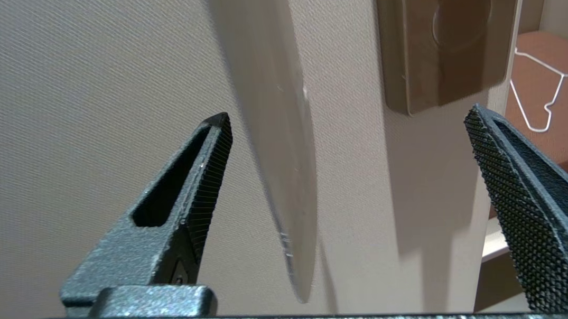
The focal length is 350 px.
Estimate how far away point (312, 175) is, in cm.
23.4
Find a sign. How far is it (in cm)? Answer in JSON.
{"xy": [290, 162], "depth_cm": 22.0}
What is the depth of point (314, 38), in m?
0.183
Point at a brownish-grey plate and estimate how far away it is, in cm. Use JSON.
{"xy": [446, 24], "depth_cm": 17.4}
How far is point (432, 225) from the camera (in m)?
0.316
